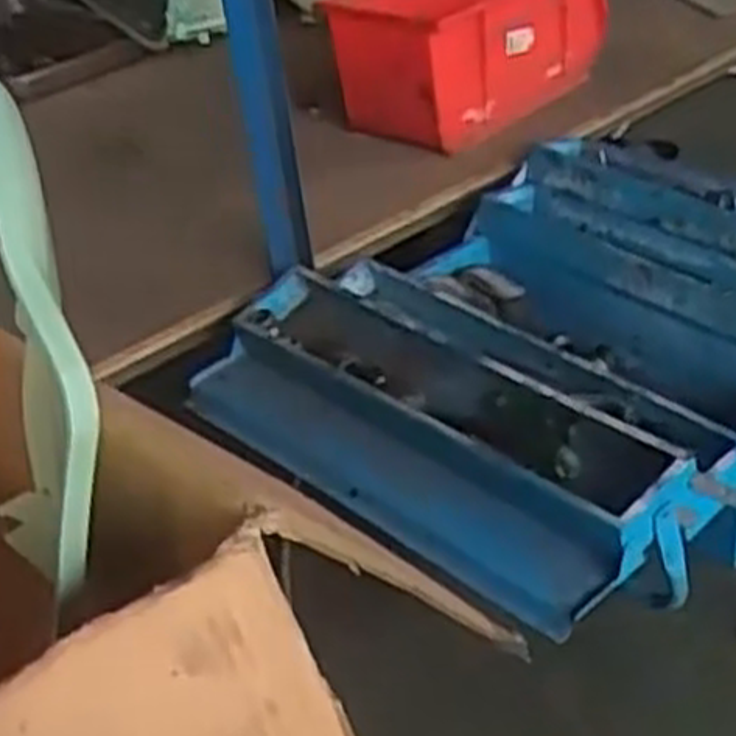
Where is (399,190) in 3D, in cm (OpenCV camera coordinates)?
(3.6, -19.4, 136.0)

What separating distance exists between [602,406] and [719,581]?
0.18m

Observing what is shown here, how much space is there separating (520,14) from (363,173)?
12.25 inches

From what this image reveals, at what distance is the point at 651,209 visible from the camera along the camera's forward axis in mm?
1298

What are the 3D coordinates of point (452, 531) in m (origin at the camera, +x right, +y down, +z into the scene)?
(0.069, 0.135, 1.002)

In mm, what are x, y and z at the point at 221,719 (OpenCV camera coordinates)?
(-55, 132, 459)

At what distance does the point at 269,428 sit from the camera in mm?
1164

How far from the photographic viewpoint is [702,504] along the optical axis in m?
0.97

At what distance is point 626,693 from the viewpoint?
0.95m

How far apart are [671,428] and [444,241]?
0.43 meters

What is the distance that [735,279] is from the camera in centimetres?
123.4

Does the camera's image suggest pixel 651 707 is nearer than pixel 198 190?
Yes

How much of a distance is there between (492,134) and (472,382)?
1.629 ft

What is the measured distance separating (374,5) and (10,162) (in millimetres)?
1029

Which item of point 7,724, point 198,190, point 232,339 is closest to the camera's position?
point 7,724

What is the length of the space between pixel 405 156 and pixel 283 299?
0.919ft

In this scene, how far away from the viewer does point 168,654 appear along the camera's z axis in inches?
17.71

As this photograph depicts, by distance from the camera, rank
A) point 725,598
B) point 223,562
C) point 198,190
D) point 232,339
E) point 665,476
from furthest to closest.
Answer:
point 198,190, point 232,339, point 725,598, point 665,476, point 223,562

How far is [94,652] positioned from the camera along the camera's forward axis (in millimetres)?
434

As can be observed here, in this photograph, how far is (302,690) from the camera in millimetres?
480

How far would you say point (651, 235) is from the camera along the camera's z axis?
4.298 feet

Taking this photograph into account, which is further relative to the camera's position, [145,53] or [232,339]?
[145,53]

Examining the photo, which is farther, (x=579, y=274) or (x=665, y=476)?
(x=579, y=274)
